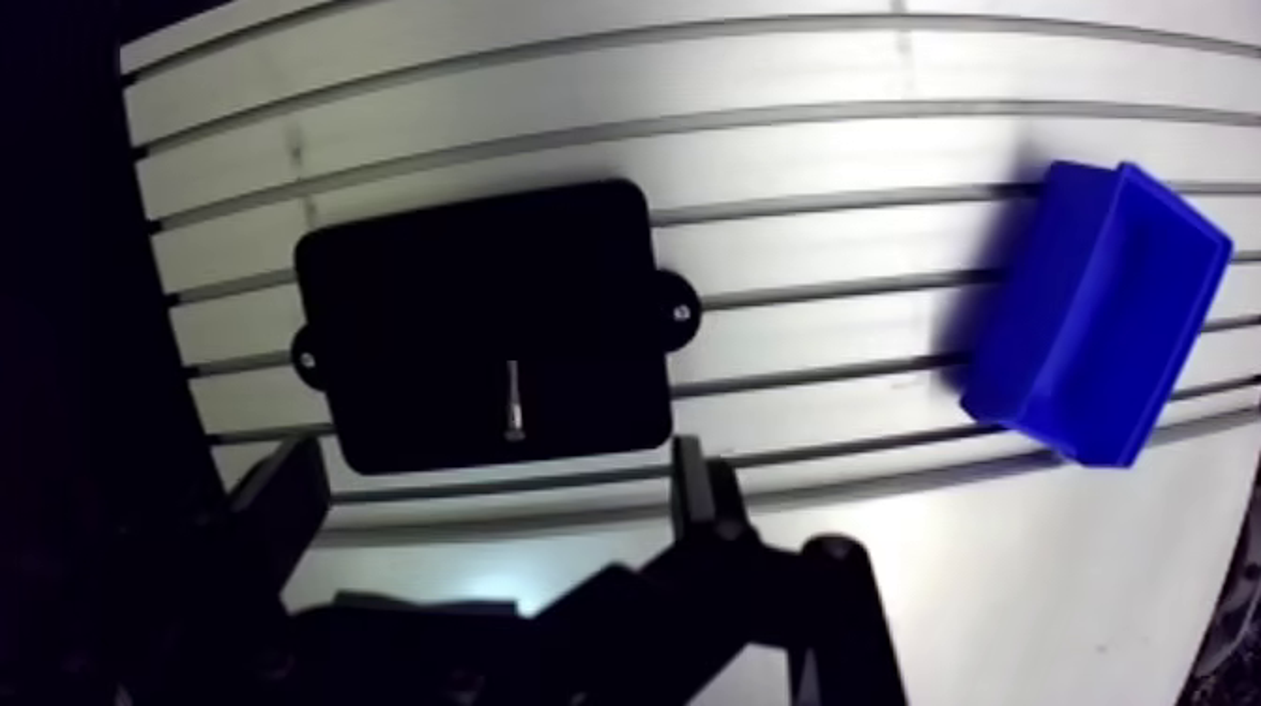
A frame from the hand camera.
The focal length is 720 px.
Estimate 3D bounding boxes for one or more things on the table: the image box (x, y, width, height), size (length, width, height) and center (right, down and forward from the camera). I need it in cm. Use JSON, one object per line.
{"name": "blue plastic bin", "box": [963, 161, 268, 307], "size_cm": [16.5, 11.3, 7.2], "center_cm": [27.2, -2.3, 35.4]}

